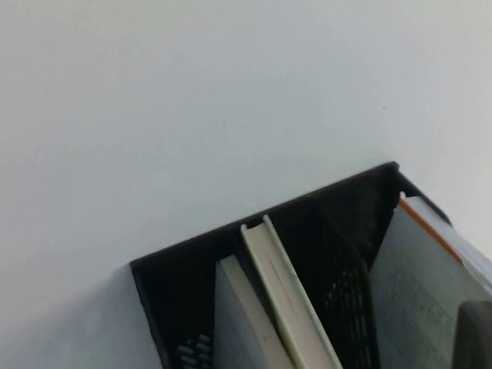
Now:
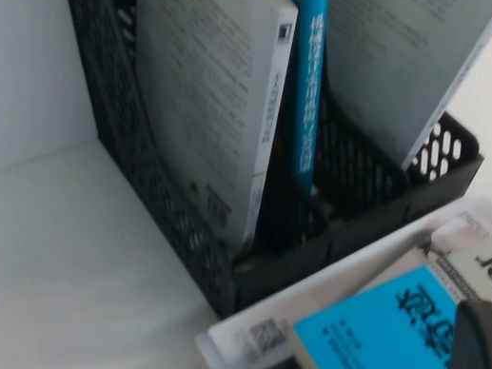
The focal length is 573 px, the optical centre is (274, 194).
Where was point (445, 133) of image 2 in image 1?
out of view
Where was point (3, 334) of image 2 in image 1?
out of view
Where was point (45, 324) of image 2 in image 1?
out of view
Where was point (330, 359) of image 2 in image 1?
out of view
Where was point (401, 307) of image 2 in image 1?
out of view
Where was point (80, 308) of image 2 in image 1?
out of view
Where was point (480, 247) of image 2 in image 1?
out of view
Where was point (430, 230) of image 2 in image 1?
out of view
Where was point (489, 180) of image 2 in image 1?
out of view
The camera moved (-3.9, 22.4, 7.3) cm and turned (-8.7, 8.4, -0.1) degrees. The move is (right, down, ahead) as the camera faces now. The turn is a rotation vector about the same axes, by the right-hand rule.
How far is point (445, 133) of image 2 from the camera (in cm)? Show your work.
Match in image 1: out of view, so can't triangulate
Estimated depth ≈ 54.4 cm
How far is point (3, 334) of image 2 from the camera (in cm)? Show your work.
Match in image 1: out of view, so can't triangulate
Estimated depth ≈ 45.2 cm
